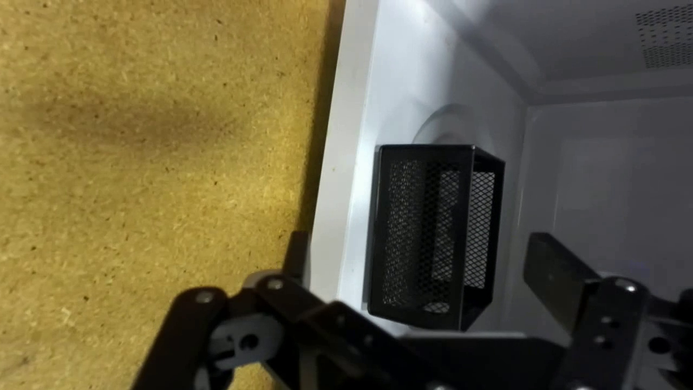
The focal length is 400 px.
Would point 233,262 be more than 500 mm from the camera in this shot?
no

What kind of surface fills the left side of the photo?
A tan, speckled board-like surface

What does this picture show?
A robot gripper reaches toward a black mesh container inside a pale, box-like enclosure beside a tan, speckled surface.

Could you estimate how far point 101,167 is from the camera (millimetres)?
Approximately 191 mm.

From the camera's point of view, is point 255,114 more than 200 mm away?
yes

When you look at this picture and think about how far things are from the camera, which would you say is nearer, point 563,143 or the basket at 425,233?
Closer: the basket at 425,233

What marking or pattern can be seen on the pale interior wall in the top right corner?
It has a patch of small dark perforations arranged in rows.

